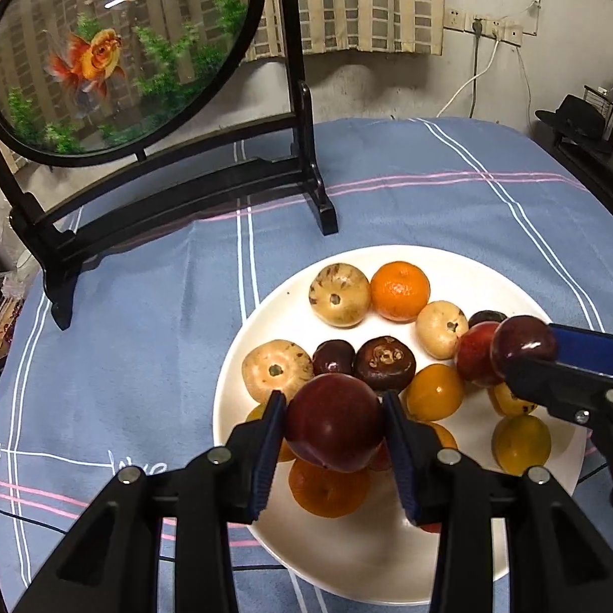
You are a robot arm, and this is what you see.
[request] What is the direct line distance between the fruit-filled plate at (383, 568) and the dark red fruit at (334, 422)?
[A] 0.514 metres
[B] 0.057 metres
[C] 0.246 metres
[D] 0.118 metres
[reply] [D] 0.118 metres
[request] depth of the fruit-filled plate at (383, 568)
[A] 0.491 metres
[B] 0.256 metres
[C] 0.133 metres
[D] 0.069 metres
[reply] [C] 0.133 metres
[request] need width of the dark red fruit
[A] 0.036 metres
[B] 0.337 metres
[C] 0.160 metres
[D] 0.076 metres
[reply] [A] 0.036 metres
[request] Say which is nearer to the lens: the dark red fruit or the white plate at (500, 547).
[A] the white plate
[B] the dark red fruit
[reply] [B] the dark red fruit
